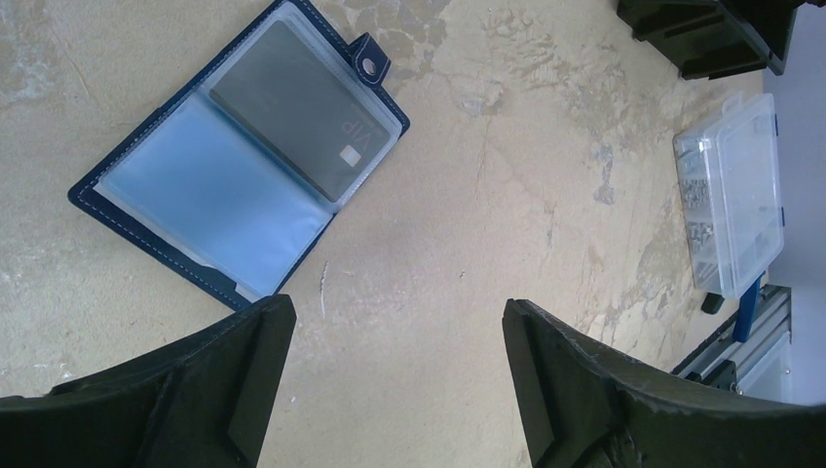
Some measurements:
With respect to the picture, does the card holder at (x=222, y=189) head down or up to reach the dark card?
a. up
b. down
Answer:
a
In this photo, is the gripper on the left or the right side of the card holder at (x=222, y=189)?
a. right
b. left
Answer:
a
Should the robot move its gripper left or right to line up with the dark card?
a. left
b. right
Answer:
a
